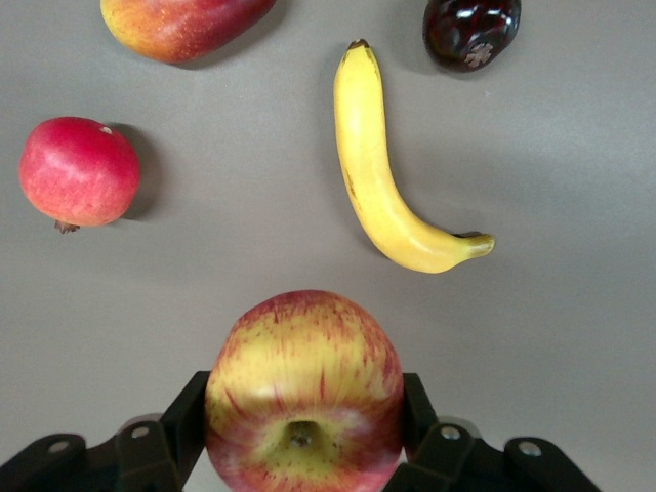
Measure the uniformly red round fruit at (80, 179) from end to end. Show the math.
Real size ≈ 7.6 cm
Opposite edges: (70, 117), (89, 225)
Apparent size = √((89 − 70)² + (225 − 117)²) = 110 px
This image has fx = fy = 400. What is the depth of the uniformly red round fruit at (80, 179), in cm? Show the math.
Depth = focal length × real size / apparent size = 400 × 7.6 / 110 = 27.6 cm
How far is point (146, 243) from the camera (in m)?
0.35
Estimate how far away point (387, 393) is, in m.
0.13
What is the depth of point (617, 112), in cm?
30.4
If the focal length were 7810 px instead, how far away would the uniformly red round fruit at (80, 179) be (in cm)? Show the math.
Depth = focal length × real size / apparent size = 7810 × 7.6 / 110 = 539.6 cm
